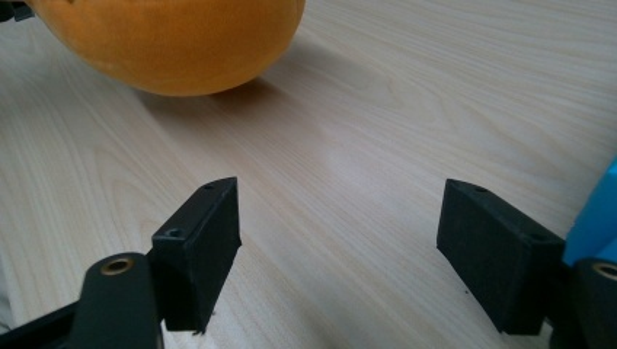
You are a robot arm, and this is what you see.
**Question:** Hey, which is nearer the camera, the surface at (469,218) or the surface at (332,215)? Format: JSON
**Answer:** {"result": "surface at (469,218)"}

**Question:** depth of the surface at (253,111)
Measure in cm. Format: JSON
**Answer:** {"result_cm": 22.2}

**Question:** Distance, the surface at (253,111) to the surface at (73,99), in cm? Format: JSON
**Answer:** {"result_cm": 16.6}

**Question:** Which one's further back, the surface at (200,192) or the surface at (73,99)? Format: JSON
**Answer:** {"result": "surface at (73,99)"}

**Question:** How much distance separates the camera from the surface at (360,300), in cm? Format: JSON
**Answer:** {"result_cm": 13.3}

**Question:** Looking at this photo, what's the depth of the surface at (544,246), in cm? Format: JSON
**Answer:** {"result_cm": 6.3}

**Question:** What distance is there between the surface at (332,215) and the surface at (544,246), in cm? Format: JSON
**Answer:** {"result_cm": 10.4}

